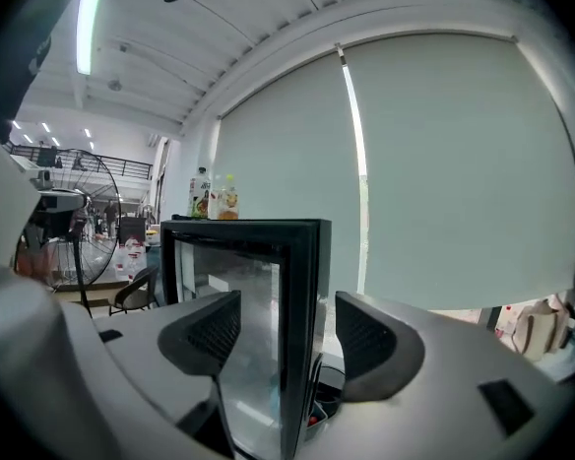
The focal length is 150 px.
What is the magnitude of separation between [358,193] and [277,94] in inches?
49.90

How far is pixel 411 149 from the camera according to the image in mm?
595

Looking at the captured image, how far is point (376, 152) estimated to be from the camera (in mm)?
706

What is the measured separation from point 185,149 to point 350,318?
2.92 metres

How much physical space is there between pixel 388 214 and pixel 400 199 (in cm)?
10.0

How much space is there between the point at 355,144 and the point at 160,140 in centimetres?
791.2

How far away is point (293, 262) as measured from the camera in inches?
4.82

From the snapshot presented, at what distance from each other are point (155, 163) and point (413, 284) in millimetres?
8114

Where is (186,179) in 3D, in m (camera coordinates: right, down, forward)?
(-1.431, -0.697, 1.807)

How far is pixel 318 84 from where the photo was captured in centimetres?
87.9

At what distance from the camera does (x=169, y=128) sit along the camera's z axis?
195.4cm

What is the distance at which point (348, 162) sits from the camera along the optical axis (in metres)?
0.81

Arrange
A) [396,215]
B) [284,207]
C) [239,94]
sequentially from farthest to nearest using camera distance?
1. [239,94]
2. [284,207]
3. [396,215]

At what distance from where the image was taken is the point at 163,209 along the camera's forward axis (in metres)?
2.80

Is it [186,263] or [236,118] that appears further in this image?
[236,118]

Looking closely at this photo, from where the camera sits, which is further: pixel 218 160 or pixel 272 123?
pixel 218 160

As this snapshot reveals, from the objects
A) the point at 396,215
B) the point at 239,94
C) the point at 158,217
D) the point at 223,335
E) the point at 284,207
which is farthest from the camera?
the point at 158,217

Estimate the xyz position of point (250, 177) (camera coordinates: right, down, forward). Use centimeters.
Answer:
(-34.4, -48.4, 131.4)

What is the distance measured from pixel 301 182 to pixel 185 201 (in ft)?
5.53

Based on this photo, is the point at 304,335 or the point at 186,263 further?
the point at 186,263

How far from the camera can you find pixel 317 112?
0.90 meters

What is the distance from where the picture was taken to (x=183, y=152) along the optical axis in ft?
6.67

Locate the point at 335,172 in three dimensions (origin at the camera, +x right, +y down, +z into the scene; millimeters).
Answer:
(296, -353, 861)
